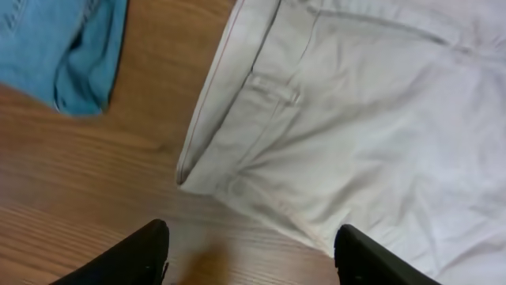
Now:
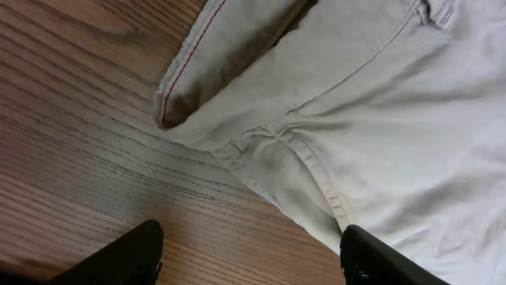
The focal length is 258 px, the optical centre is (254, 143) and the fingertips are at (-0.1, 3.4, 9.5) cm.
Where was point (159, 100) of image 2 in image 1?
[177, 173]
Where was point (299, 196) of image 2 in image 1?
[264, 208]
